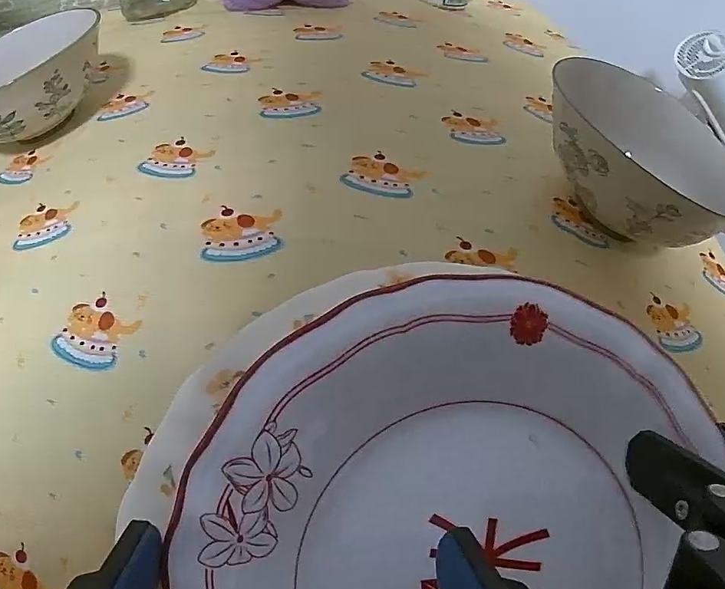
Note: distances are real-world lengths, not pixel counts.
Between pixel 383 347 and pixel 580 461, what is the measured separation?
2.88 inches

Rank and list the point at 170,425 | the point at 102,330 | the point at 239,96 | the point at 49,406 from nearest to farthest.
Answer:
the point at 170,425, the point at 49,406, the point at 102,330, the point at 239,96

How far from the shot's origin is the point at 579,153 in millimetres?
206

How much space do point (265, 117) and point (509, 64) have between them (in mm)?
216

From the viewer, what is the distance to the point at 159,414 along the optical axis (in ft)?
0.541

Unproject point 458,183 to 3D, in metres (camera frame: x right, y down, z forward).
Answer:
(0.053, -0.062, 0.252)

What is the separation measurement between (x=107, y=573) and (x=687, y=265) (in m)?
0.323

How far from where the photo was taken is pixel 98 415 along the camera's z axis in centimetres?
16.2

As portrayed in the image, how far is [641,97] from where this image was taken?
0.240 meters

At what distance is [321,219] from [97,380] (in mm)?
126

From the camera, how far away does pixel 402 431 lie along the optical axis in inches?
5.31

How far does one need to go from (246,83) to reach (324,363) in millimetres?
248

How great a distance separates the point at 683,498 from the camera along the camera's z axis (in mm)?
93

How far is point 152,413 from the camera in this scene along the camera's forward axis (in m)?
0.165

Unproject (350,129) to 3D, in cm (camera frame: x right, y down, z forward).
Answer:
(-0.5, -9.9, 27.2)

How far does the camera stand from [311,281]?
0.674 feet

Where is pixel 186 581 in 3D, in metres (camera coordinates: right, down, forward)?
(-0.042, 0.068, 0.092)

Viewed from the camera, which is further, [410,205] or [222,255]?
[410,205]

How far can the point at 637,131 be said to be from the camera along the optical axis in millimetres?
247

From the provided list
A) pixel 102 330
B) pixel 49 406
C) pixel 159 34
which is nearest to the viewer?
pixel 49 406

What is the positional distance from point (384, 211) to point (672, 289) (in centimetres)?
17.2

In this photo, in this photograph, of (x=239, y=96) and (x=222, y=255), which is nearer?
(x=222, y=255)

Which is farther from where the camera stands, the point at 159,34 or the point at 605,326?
the point at 159,34
